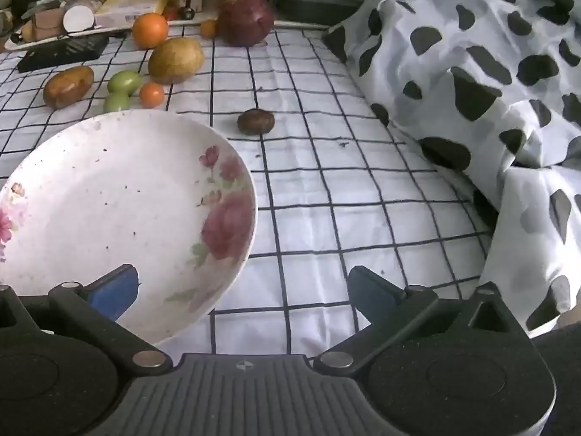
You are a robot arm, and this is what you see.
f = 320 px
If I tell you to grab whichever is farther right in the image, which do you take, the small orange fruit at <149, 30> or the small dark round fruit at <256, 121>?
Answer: the small dark round fruit
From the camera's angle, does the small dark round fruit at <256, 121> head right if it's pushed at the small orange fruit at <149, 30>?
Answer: no
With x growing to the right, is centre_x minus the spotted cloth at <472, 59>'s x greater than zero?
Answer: no
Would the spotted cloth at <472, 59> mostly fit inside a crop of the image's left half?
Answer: no
